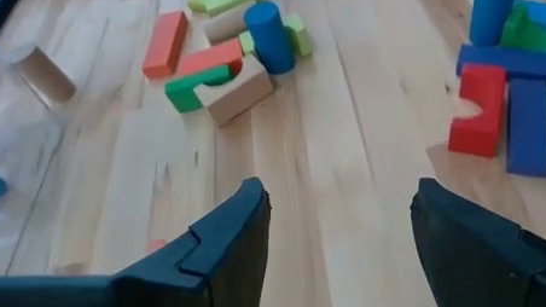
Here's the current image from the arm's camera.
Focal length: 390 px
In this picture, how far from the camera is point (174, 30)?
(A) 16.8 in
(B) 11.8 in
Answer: A
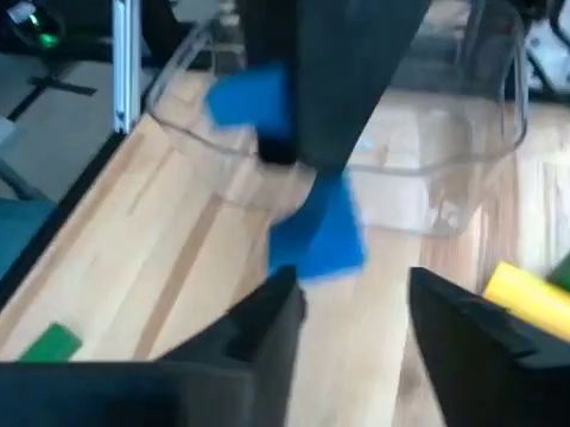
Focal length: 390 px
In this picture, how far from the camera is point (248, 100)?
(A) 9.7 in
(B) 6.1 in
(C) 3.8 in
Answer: C
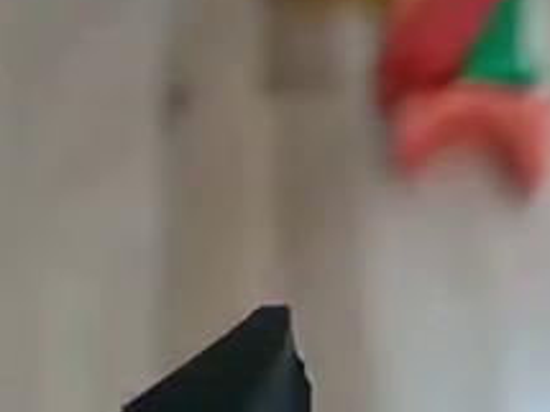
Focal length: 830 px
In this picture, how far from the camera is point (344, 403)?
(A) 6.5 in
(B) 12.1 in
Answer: B
